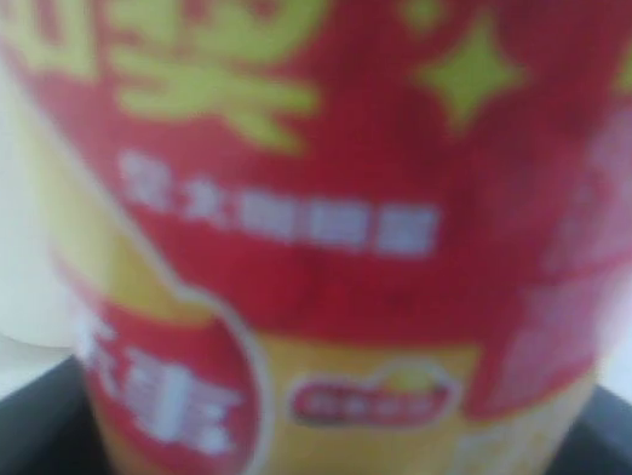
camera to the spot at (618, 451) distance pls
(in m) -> About 0.067m.
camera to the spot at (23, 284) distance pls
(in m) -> About 0.216m.
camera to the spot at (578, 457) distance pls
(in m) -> About 0.066m.
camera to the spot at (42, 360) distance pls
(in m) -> About 0.248m.
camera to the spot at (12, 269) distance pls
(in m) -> About 0.211m.
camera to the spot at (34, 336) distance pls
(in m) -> About 0.239m.
